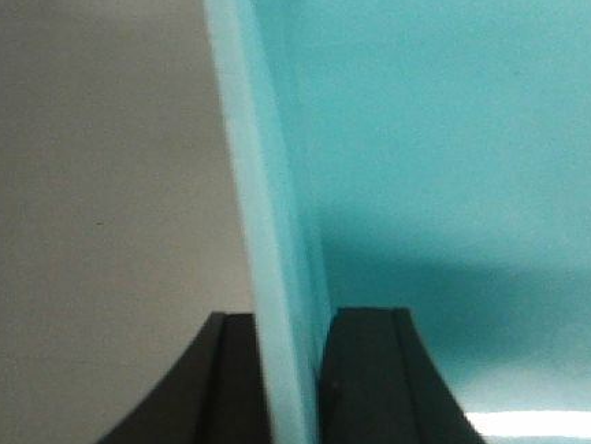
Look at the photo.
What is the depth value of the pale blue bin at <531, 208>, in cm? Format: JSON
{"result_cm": 17.3}

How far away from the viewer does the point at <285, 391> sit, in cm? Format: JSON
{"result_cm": 7.4}

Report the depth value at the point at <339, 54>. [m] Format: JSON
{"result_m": 0.179}

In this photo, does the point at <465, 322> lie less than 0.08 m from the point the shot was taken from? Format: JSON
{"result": false}

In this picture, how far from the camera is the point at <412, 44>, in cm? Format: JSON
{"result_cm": 18.0}

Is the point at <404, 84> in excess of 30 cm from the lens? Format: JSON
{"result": false}

